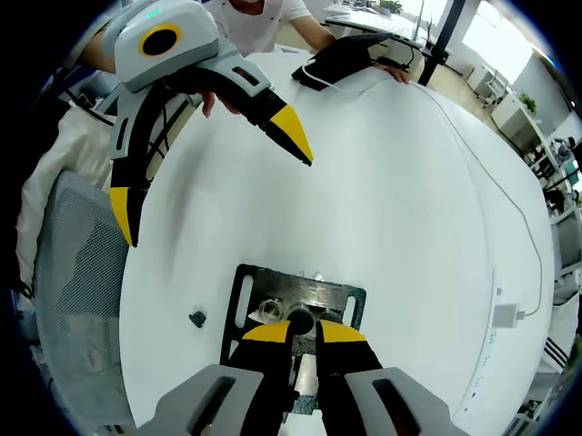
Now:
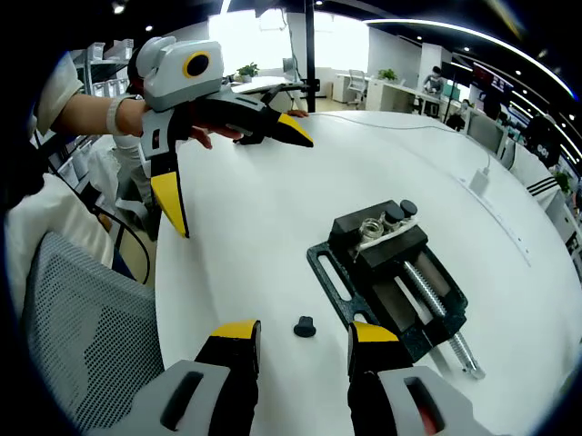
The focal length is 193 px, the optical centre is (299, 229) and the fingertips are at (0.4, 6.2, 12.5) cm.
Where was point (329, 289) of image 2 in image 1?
[230, 308]
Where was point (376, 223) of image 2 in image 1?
[280, 306]
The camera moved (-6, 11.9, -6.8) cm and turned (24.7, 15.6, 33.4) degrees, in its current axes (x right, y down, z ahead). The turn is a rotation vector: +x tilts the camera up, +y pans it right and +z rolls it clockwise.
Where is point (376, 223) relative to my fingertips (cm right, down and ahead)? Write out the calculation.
In image 1: (280, 306)
Lens distortion: small
With the camera's turn undone = (280, 306) rotated by (-24.7, -15.6, -33.4) degrees = (306, 448)
Disparity in y = 448 - 223 = 225 px
Pixels from centre = 448 - 229 = 219 px
Depth = (focal length * move down - pixels from centre * move ahead) / disparity = (193 * 11.9 - 219 * (-6.8)) / 225 = (2296.7 - (-1489.2)) / 225 = 3785.9 / 225 = 16.8 cm
Right of the camera ≈ 7.1 cm
Down from the camera ≈ -0.5 cm
From the fingertips = (right, down, depth) - fingertips = (7.1, -0.5, 16.8) - (0.4, 6.2, 12.5) = (6.7, -6.7, 4.3) cm
Between the fingers? no
